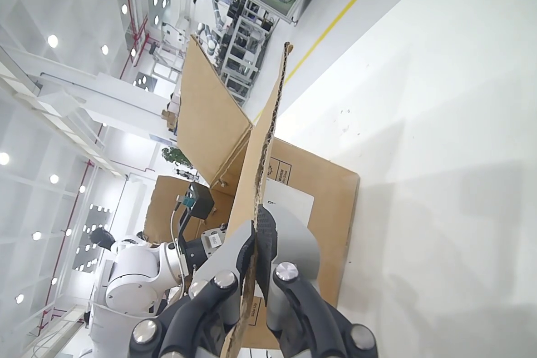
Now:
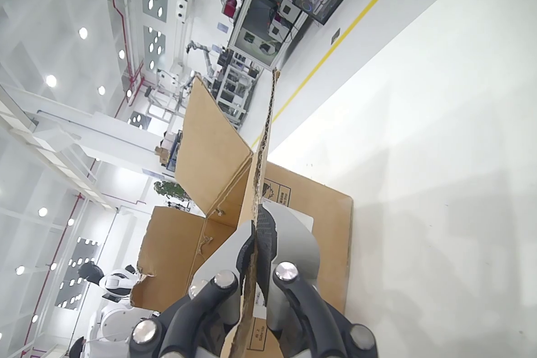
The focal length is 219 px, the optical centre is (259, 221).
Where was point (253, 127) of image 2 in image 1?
[266, 88]
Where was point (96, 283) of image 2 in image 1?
[109, 249]
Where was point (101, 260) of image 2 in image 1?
[114, 226]
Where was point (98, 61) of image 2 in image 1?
[100, 17]
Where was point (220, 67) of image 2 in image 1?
[230, 20]
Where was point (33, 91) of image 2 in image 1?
[35, 52]
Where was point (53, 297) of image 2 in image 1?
[70, 261]
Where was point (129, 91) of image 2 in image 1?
[133, 50]
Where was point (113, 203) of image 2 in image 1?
[122, 170]
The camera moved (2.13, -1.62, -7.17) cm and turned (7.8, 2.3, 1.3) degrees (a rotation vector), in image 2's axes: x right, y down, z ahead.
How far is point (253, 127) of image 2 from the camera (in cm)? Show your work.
In image 1: (266, 88)
Lens distortion: small
With the camera's turn undone = (266, 88) rotated by (-7.8, -2.3, -1.3) degrees = (255, 126)
Parallax in x = 255 - 253 = 2 px, too small to triangulate
Depth by eye ≈ 383.3 cm
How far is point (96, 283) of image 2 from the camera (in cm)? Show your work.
In image 1: (109, 249)
Lens distortion: small
With the camera's turn undone = (109, 249) rotated by (-7.8, -2.3, -1.3) degrees = (92, 285)
Parallax in x = 92 - 96 = -4 px, too small to triangulate
Depth by eye ≈ 210.3 cm
